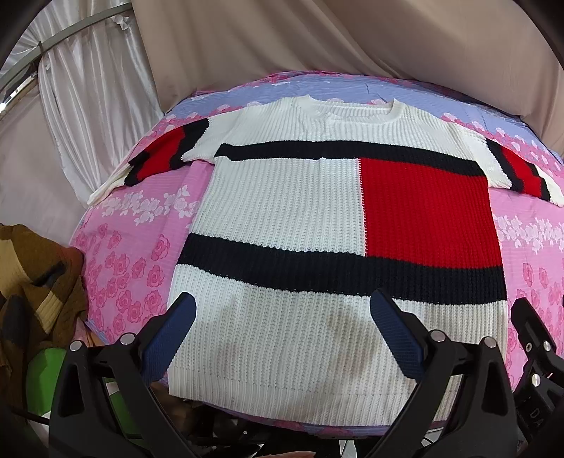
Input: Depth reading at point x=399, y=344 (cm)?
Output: 7.5 cm.
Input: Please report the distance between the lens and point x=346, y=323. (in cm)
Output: 19.3 cm.
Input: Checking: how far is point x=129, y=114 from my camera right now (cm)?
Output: 45.6 cm.
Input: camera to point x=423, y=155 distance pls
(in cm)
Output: 29.3 cm.
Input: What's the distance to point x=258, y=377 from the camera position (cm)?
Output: 17.5 cm.
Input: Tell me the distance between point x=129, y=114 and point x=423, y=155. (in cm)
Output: 74.2 cm.
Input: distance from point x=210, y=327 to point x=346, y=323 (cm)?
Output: 14.2 cm.
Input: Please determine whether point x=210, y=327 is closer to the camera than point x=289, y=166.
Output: Yes.
